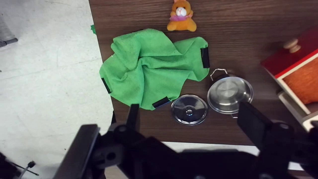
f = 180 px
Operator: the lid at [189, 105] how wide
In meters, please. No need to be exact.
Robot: 0.10
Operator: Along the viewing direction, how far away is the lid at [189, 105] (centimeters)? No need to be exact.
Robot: 48
